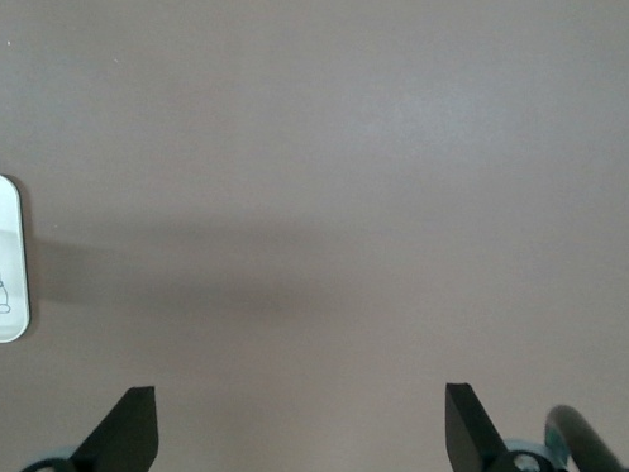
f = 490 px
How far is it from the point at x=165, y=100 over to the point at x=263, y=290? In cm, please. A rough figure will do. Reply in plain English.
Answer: 27 cm
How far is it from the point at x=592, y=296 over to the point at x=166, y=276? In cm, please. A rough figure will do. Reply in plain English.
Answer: 55 cm
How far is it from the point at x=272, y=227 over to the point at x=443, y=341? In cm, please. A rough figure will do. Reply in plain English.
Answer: 26 cm
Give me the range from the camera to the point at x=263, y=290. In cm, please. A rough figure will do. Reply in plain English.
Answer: It's roughly 64 cm from the lens.
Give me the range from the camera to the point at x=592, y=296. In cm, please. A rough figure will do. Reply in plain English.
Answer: Close to 61 cm.
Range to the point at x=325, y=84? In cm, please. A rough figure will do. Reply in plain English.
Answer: Depth: 59 cm.
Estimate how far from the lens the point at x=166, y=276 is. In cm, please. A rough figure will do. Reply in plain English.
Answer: It's 64 cm away.
